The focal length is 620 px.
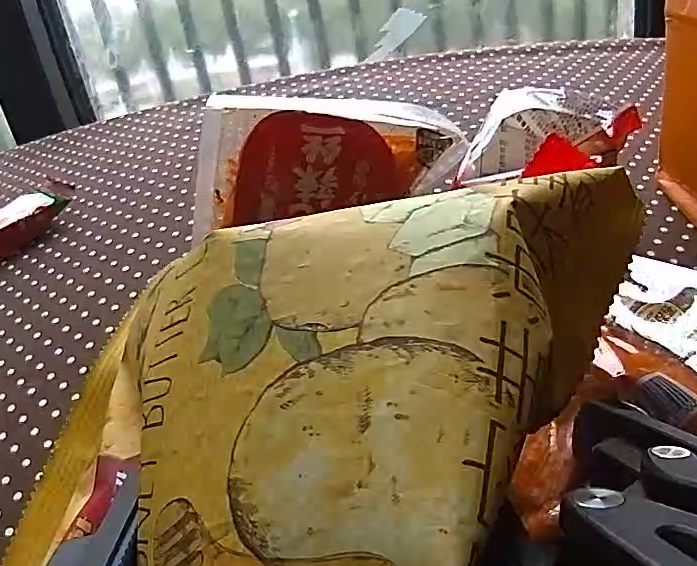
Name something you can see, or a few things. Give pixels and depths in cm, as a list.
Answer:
- yellow honey-butter chip bag (337, 432): 8.0 cm

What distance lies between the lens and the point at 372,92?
0.464 m

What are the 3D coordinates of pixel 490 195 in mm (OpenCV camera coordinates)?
(25, -15, 106)

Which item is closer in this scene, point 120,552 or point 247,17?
point 120,552

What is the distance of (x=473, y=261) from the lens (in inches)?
3.71

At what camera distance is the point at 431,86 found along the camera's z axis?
463 millimetres

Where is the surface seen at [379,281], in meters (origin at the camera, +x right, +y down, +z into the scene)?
(0.005, 0.000, 0.094)

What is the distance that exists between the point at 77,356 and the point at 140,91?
545 millimetres

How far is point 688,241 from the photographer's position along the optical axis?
27.5 cm

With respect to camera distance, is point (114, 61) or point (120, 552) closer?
point (120, 552)

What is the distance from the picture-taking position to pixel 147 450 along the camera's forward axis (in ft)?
0.298

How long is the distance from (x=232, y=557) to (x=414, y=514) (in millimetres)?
25

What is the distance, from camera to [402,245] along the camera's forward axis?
0.098m

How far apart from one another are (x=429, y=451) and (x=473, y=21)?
0.738 m

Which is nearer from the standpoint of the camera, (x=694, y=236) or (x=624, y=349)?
(x=624, y=349)

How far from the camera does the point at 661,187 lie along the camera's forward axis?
0.311 metres

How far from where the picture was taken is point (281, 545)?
7.4 cm

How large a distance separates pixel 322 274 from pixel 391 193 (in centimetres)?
17.6
